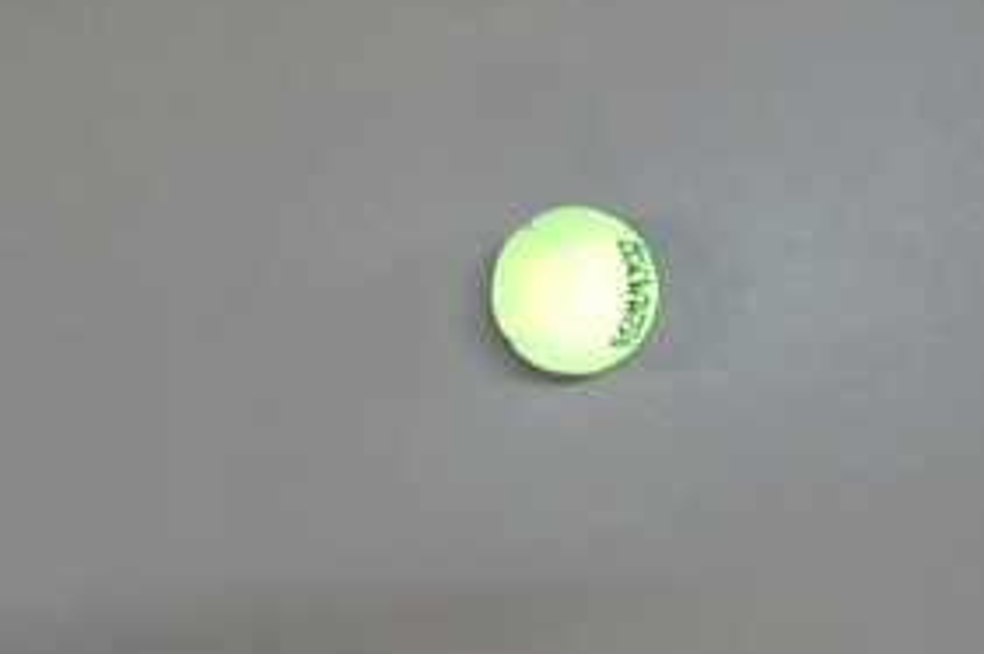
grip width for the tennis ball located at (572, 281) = 0.06 m
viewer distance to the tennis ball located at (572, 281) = 0.52 m
